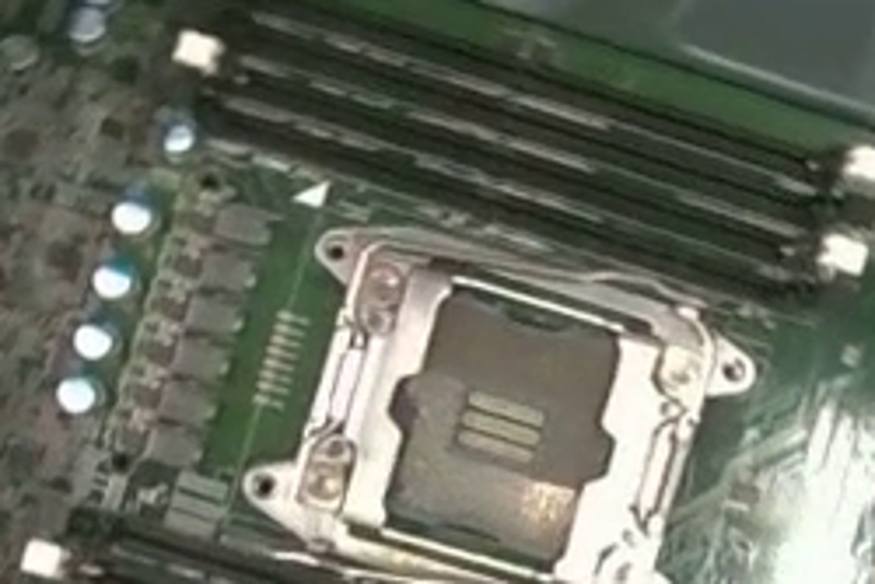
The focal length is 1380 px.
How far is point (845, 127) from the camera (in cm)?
31.6
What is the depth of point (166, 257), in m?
0.310
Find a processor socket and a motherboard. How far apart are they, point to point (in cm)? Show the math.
Processor socket: pixel (505, 414), depth ≈ 31.0 cm
Motherboard: pixel (365, 414), depth ≈ 30.7 cm
Difference in the image plane ≈ 3.1 cm
Depth difference = 31.0 − 30.7 = 0.3 cm
Straight-line distance = √(difference in the image plane² + depth difference²) = √(3.1² + 0.3²) = 3.1 cm
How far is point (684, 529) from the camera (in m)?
0.313
